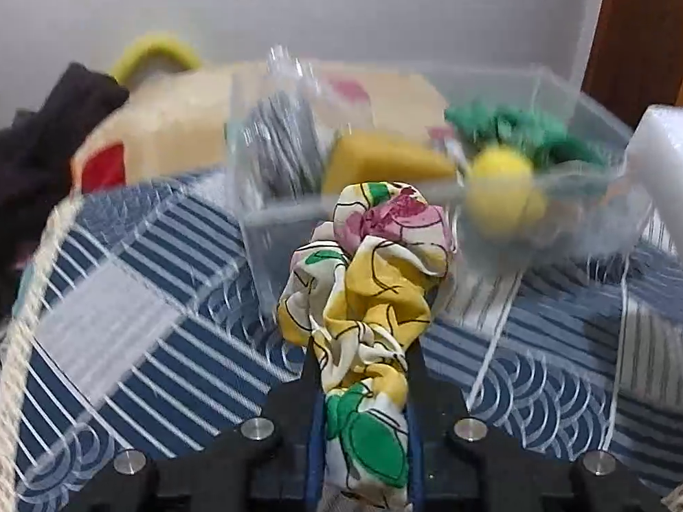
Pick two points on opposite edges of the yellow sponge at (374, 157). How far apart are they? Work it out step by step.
True span ≈ 5.6 cm
Endpoints: (327, 164), (435, 150)
Apparent span = √((435 - 327)² + (164 - 150)²) = 109 px
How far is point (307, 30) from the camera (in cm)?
145.1
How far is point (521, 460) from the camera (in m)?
0.07
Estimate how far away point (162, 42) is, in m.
1.24
